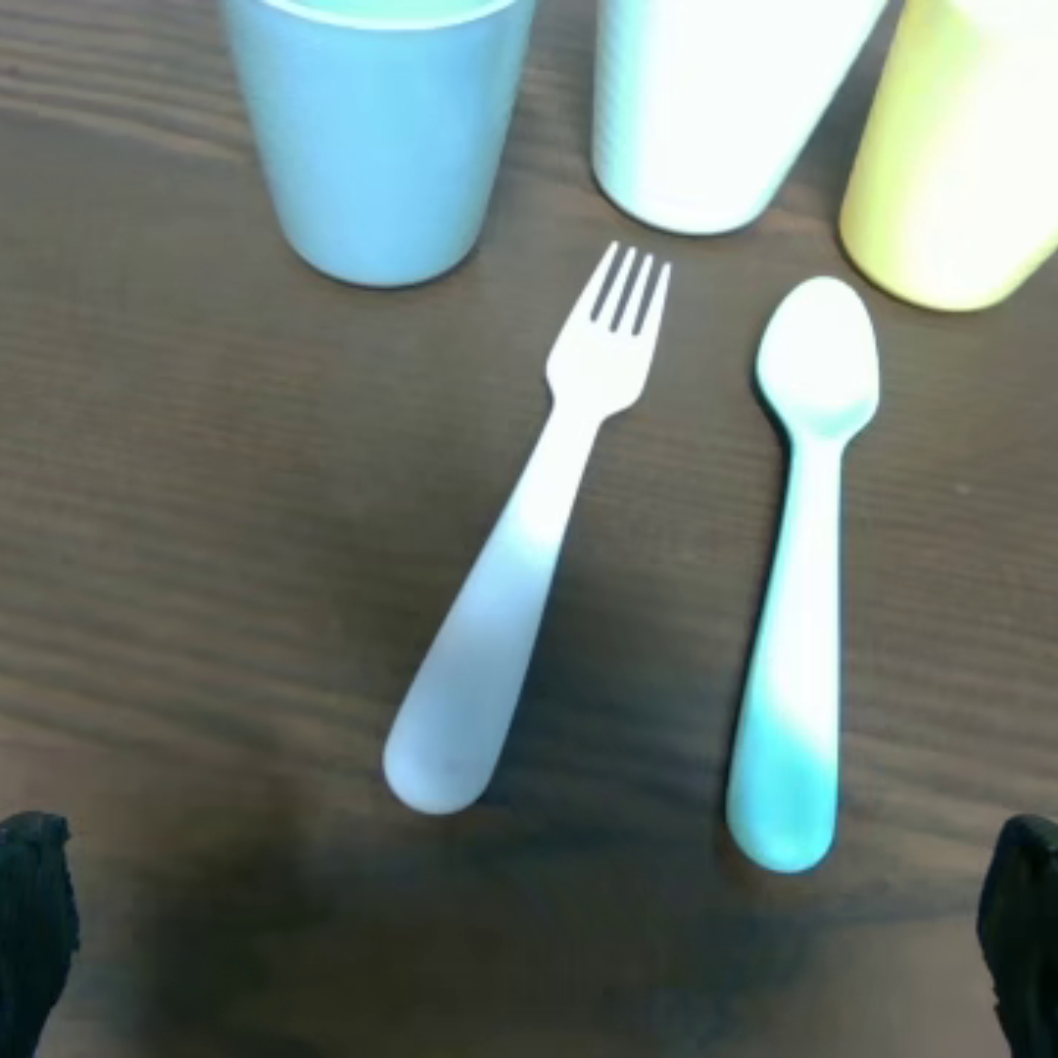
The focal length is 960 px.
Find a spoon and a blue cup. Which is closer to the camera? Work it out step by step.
Spoon: pixel (818, 365), depth ≈ 25.3 cm
Blue cup: pixel (380, 77), depth ≈ 19.7 cm
Depths: 19.7 < 25.3
Closer: blue cup
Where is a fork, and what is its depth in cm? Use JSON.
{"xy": [445, 739], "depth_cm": 19.4}
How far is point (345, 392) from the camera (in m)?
0.242
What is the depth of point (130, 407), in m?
0.233
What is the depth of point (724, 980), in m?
0.179
